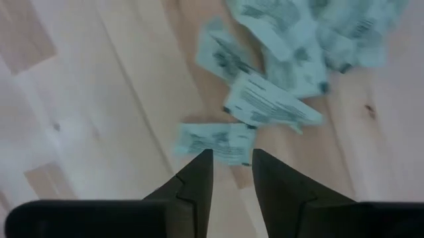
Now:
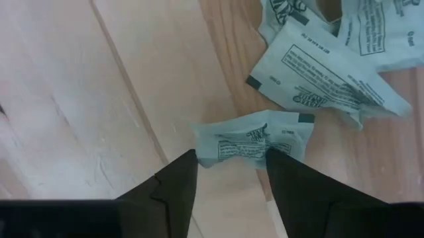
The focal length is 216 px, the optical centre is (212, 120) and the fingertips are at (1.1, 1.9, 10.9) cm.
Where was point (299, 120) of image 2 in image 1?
[250, 129]
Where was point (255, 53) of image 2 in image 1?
[222, 90]
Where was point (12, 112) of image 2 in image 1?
[63, 129]
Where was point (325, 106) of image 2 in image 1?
[272, 122]
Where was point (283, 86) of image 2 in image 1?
[244, 111]
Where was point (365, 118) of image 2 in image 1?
[301, 126]
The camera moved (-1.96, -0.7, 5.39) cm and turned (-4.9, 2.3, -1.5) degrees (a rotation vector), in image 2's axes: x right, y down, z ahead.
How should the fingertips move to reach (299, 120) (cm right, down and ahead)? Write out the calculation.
Match in image 1: (250, 129)
Lens distortion: small
Without the rotation = (250, 129) rotated by (4.9, -2.3, 1.5) degrees = (241, 111)
Disparity in x = 241 - 299 = -58 px
Pixels from centre = 241 - 212 = 29 px
Depth = (focal length × move right - pixels from centre × move ahead) / disparity = (216 × (-1.96) - 29 × 5.39) / (-58) = (-423.36 - 156.31) / (-58) = -579.67 / (-58) = 10.0 cm
Right of the camera = (x - centre x) × depth / focal length = (299 - 212) × 10.0 / 216 = 4.0 cm
Down from the camera = (y - centre y) × depth / focal length = (120 - 120) × 10.0 / 216 = 0.0 cm
From the fingertips = (right, down, depth) - fingertips = (4.0, 0.0, 10.0) - (1.1, 1.9, 10.9) = (2.9, -1.9, -0.9) cm
Between the fingers? no
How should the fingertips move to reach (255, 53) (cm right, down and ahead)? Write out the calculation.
Match in image 1: (222, 90)
Lens distortion: small
Without the rotation = (222, 90) rotated by (4.9, -2.3, 1.5) degrees = (214, 71)
Disparity in x = 214 - 255 = -41 px
Pixels from centre = 214 - 212 = 2 px
Depth = (focal length × move right - pixels from centre × move ahead) / disparity = (216 × (-1.96) - 2 × 5.39) / (-41) = (-423.36 - 10.78) / (-41) = -434.14 / (-41) = 10.6 cm
Right of the camera = (x - centre x) × depth / focal length = (255 - 212) × 10.6 / 216 = 2.1 cm
Down from the camera = (y - centre y) × depth / focal length = (53 - 120) × 10.6 / 216 = -3.3 cm
From the fingertips = (right, down, depth) - fingertips = (2.1, -3.3, 10.6) - (1.1, 1.9, 10.9) = (1.0, -5.2, -0.3) cm
Between the fingers? no
